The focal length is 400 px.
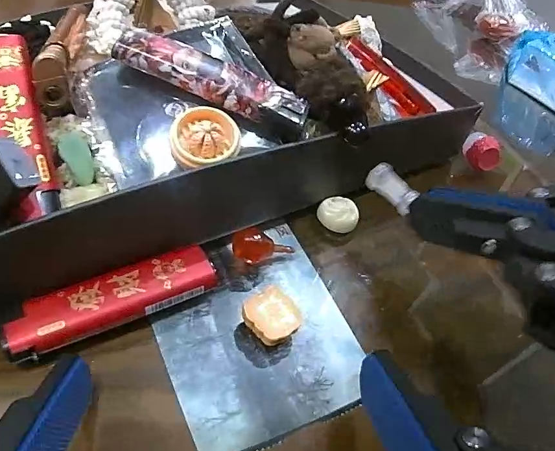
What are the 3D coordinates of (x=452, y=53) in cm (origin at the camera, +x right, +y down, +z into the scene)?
(22.4, -21.4, 43.2)

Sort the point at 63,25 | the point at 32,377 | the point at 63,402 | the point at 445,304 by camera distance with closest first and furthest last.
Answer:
the point at 63,402
the point at 32,377
the point at 63,25
the point at 445,304

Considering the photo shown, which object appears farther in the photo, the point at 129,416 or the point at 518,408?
the point at 518,408

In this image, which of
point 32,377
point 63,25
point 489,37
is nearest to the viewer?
point 32,377

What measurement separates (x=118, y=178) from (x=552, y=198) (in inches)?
6.09

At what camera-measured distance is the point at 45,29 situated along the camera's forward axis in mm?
153

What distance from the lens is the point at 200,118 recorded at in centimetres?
13.5

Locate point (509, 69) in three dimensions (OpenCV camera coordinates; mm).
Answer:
(310, -205, 433)

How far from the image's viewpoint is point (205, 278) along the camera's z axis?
0.446 ft

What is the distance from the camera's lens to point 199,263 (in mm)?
138

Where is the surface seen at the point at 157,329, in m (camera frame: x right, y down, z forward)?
(-0.042, 0.037, 0.133)

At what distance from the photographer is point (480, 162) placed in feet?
0.760

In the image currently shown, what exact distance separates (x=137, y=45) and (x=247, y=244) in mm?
86

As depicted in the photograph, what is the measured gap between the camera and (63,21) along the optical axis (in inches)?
5.52

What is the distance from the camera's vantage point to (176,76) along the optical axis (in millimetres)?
134

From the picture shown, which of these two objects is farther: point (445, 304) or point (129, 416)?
point (445, 304)

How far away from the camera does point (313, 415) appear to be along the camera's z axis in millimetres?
123

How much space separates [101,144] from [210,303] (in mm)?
72

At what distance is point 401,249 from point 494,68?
1.357 feet

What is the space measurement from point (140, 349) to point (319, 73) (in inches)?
4.84

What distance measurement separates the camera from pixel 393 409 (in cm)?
9.2

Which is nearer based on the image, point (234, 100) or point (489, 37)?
point (234, 100)

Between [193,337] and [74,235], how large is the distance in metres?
0.055
